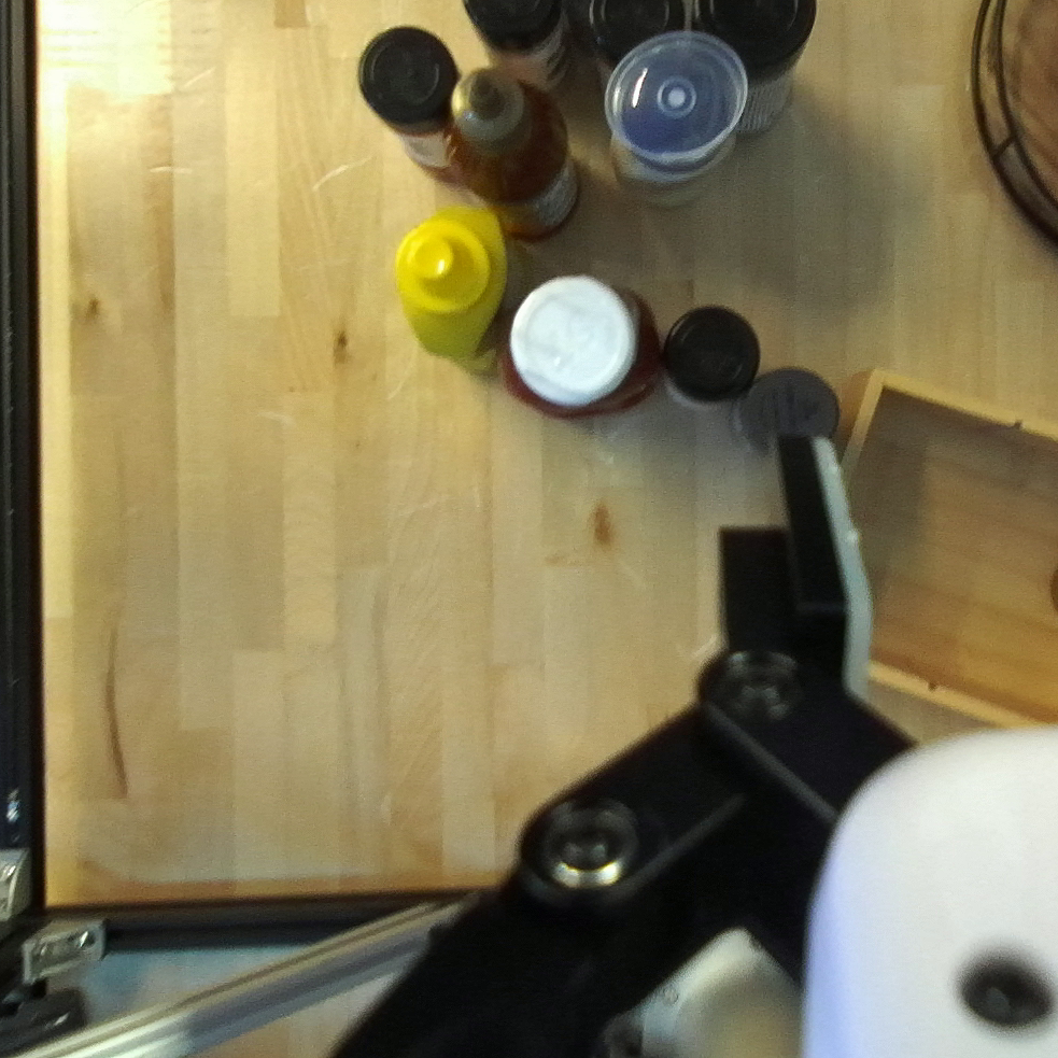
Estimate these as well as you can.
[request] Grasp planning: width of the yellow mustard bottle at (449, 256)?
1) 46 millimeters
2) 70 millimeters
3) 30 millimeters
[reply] 1
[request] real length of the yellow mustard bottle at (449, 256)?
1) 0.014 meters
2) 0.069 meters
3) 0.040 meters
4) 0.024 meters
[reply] 2
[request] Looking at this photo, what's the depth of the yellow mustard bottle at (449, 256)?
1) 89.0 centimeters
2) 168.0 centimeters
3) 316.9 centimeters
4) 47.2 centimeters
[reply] 4
